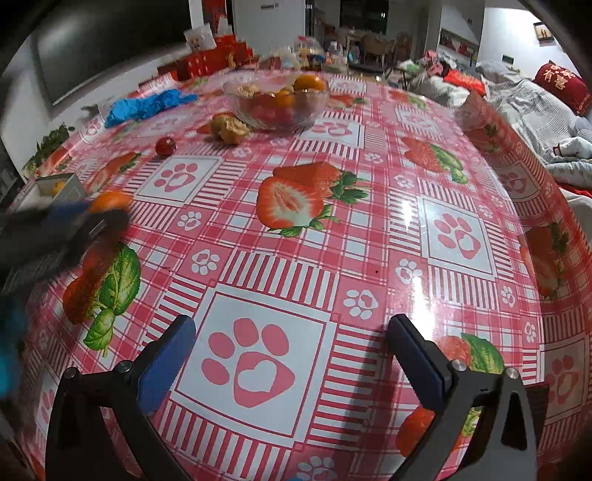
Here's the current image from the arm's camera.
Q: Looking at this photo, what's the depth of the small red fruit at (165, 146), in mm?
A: 201 millimetres
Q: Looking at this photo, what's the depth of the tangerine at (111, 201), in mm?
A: 118 millimetres
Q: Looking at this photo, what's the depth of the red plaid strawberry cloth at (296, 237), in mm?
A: 145 millimetres
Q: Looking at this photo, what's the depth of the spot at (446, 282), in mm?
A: 124 millimetres
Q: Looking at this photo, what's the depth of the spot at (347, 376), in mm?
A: 97 millimetres
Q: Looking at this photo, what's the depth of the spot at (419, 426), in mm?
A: 76 millimetres
